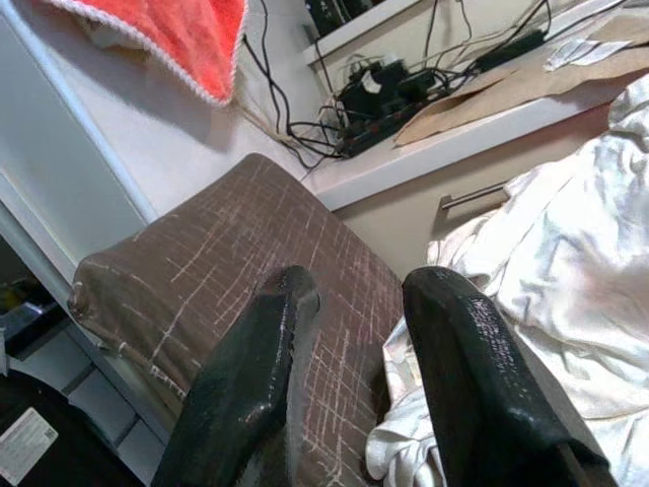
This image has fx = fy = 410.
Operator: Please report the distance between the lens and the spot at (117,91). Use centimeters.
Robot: 43.9
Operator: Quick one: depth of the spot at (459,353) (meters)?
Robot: 0.067
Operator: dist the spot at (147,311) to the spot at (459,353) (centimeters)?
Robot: 29.8
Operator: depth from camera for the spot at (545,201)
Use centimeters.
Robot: 38.1
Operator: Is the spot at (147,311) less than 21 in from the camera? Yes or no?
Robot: yes
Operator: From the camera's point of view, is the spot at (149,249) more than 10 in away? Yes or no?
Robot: yes
